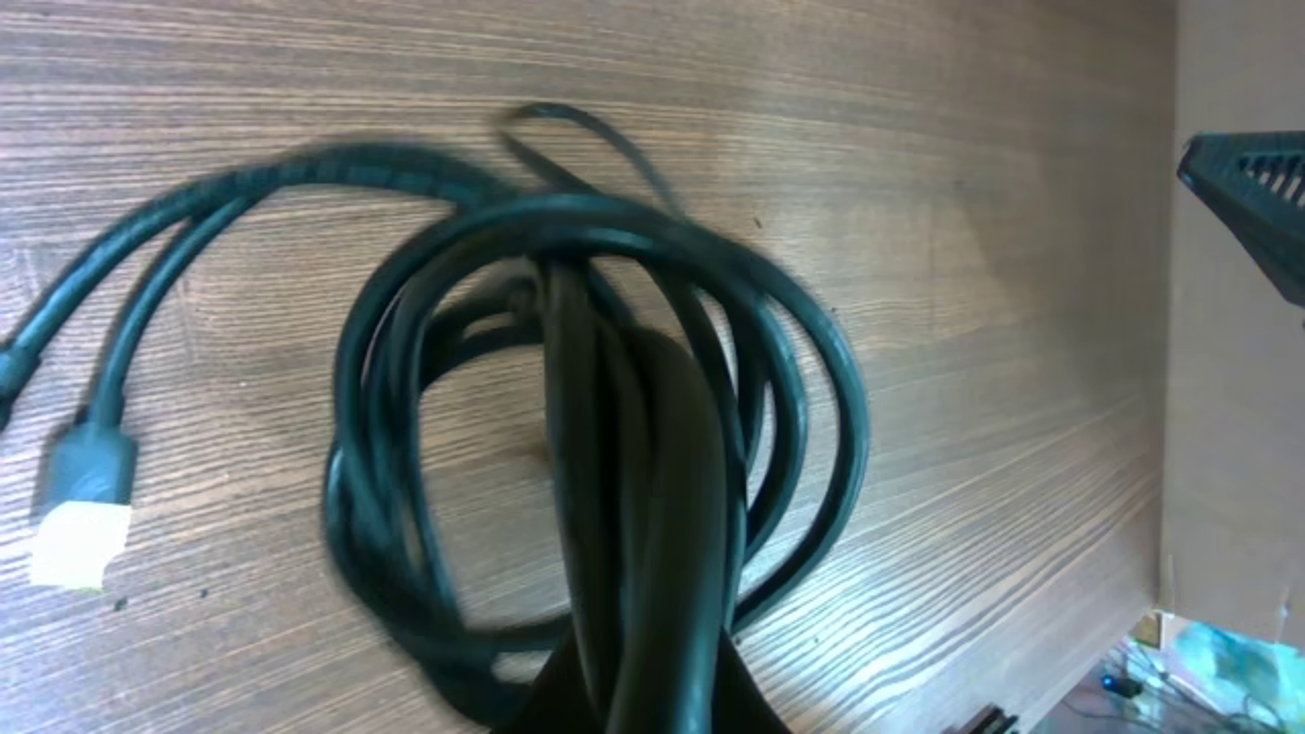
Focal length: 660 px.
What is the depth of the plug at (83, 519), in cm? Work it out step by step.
Physical span ~ 5.2 cm
Opposite edges: (70, 587), (102, 427)
Span in the image = sqrt((102 - 70)**2 + (587 - 427)**2) = 163 px
Distance = focal length * physical span / span in the image = 660 * 5.2 / 163 = 21.1 cm
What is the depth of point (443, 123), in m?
0.27
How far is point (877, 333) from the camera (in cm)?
44.1
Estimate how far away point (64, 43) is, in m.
0.20
